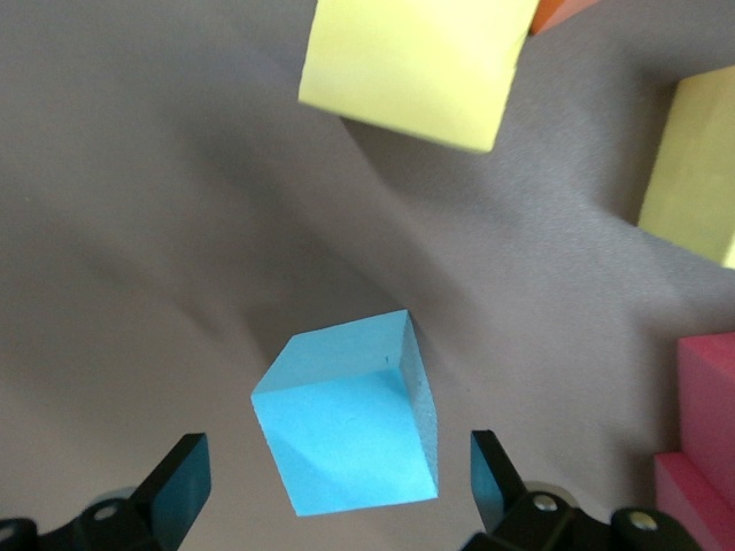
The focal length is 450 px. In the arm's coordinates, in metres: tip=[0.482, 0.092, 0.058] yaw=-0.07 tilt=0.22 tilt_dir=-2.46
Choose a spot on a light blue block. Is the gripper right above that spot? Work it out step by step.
Light blue block: pixel (347, 418)
Spot straight below the gripper: (341, 436)
Gap right in the image: about 0.003 m
Gap up in the image: about 0.007 m
Image right, in the arm's axes = (cos(yaw), sin(yaw)) = (cos(-0.07), sin(-0.07)) = (0.998, -0.070)
Image up, in the arm's axes = (-sin(yaw), cos(yaw)) = (0.070, 0.998)
Move = gap right * image right + gap up * image up = 0.003 * (0.998, -0.070) + 0.007 * (0.070, 0.998) = (0.003, 0.007) m
New position = tip + move = (0.482, 0.092) + (0.003, 0.007) = (0.485, 0.099) m
Distance to move = sqrt(0.003^2 + 0.007^2) = 0.008 m
Lined up (within 0.02 m)? 0.008 < 0.02, so yes
